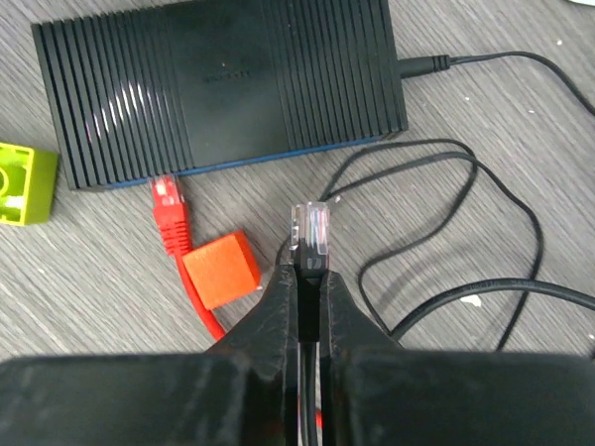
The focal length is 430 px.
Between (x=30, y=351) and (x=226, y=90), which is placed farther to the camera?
(x=30, y=351)

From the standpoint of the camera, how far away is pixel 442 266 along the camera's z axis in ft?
0.674

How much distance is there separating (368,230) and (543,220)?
0.289 feet

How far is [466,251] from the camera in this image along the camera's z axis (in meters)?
0.205

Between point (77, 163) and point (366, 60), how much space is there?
12.1cm

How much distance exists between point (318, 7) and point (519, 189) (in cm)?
12.6

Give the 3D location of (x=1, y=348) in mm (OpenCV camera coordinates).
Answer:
(-137, 58, 204)

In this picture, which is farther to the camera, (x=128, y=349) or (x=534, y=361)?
(x=128, y=349)

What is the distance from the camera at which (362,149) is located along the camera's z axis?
0.660 ft

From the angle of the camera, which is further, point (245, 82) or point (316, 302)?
point (245, 82)

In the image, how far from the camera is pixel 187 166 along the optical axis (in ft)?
0.572

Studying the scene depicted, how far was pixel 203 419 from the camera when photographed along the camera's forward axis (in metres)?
0.041

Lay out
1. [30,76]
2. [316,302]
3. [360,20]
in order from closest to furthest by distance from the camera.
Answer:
[316,302] < [360,20] < [30,76]

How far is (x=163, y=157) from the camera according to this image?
0.175m

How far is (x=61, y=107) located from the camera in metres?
0.171

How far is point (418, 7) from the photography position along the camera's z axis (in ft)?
0.647

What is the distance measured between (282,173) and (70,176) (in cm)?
8.7

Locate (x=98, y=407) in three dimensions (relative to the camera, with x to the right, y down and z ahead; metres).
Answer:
(-0.015, 0.014, 0.032)

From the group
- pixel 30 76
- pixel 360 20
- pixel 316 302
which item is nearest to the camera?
pixel 316 302

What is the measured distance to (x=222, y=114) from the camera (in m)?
0.173

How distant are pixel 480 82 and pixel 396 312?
11.8 centimetres

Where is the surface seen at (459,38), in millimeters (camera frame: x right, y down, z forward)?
(77, -87, 198)

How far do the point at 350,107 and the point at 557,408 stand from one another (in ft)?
0.506
